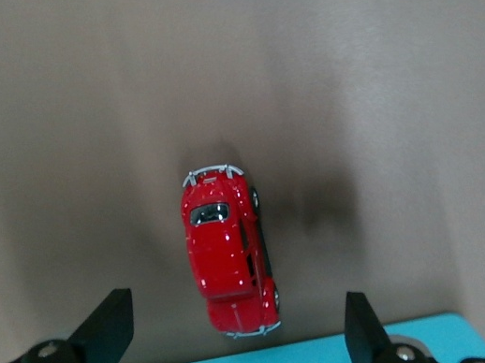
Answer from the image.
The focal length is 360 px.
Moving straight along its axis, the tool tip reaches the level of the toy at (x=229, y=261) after 0.036 m.
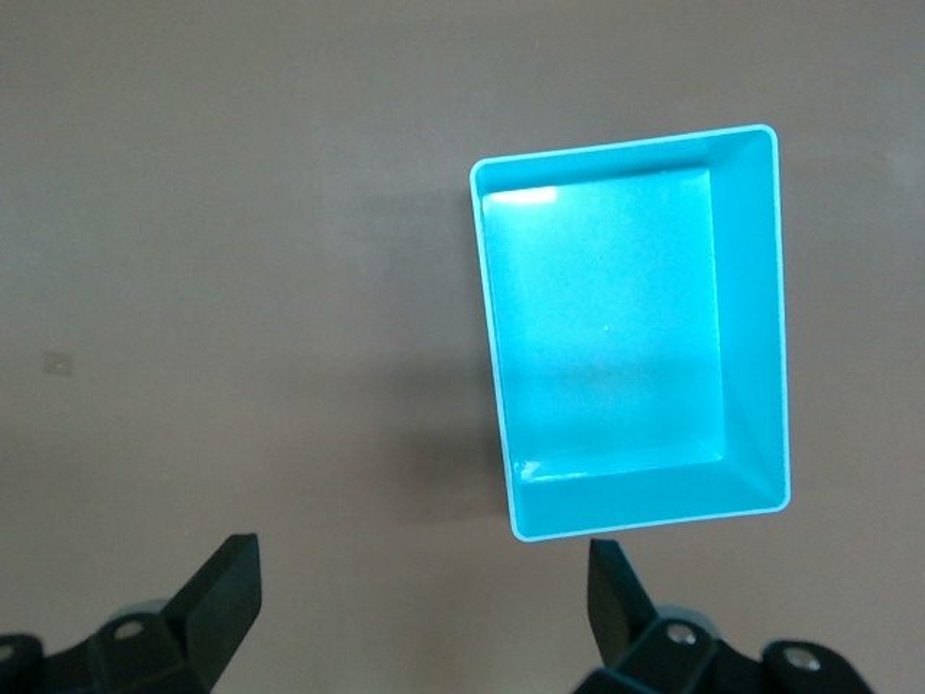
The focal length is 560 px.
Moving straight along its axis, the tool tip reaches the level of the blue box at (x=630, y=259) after 0.395 m.
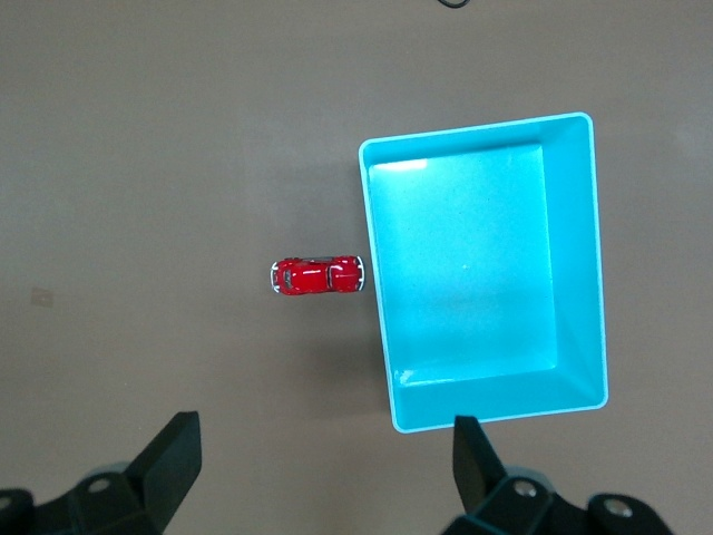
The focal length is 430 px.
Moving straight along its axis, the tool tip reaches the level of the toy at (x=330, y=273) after 0.355 m.
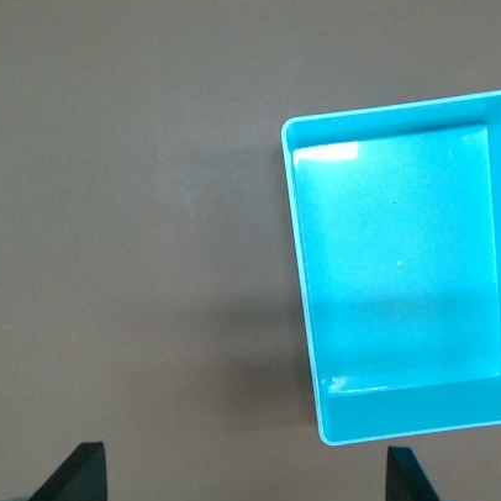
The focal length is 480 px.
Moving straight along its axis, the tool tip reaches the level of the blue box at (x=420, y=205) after 0.395 m.
